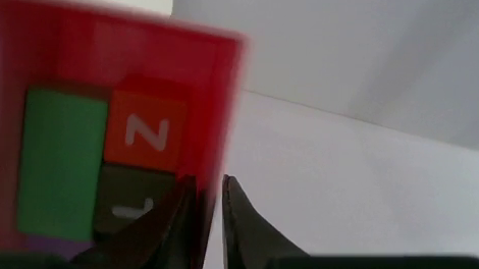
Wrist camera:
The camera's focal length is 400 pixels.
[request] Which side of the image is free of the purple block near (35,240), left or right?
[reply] right
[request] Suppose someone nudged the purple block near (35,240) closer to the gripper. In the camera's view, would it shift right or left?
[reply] right
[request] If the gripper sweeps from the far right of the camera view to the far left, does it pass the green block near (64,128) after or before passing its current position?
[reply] after
